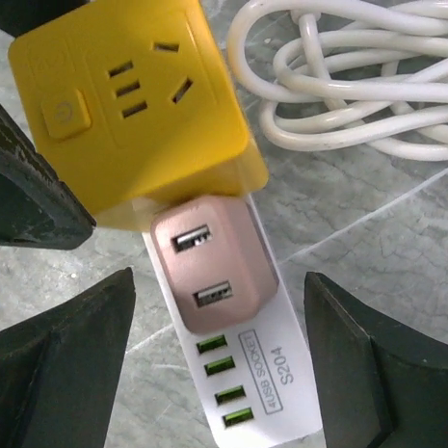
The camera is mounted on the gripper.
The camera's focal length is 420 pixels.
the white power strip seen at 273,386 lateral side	Right.
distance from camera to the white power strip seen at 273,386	167 mm.
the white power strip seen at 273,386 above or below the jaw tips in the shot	Below.
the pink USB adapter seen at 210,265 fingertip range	28 mm.
